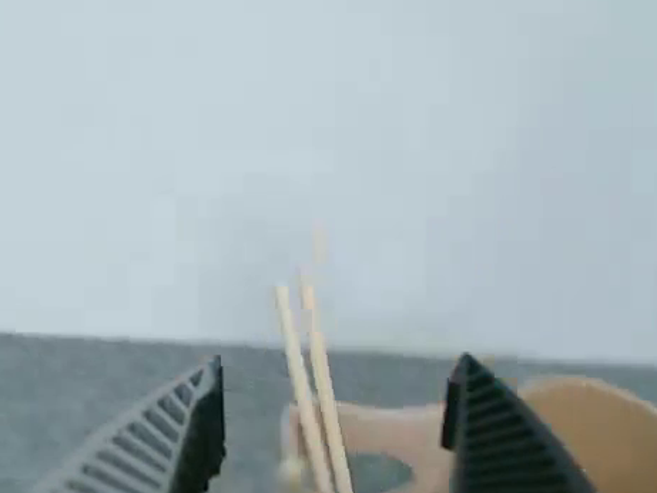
<question>Say the depth of the wall @ x=262, y=93. Answer in metres. Just the number.</question>
<answer>0.428</answer>
<question>Say the depth of pixel x=141, y=322. Answer in metres. Just the number.</question>
<answer>0.510</answer>
<question>Say the depth of pixel x=50, y=171. Answer in metres. Just the number.</question>
<answer>0.435</answer>
<question>Say the depth of pixel x=613, y=91. Answer in metres. Just the number.</question>
<answer>0.461</answer>
<question>Say the depth of pixel x=13, y=30. Answer in metres. Just the number.</question>
<answer>0.386</answer>
<question>Say the depth of pixel x=73, y=324. Answer in metres. Just the number.</question>
<answer>0.502</answer>
<question>Camera distance of pixel x=452, y=89 (metres)? Just the number.</question>
<answer>0.445</answer>
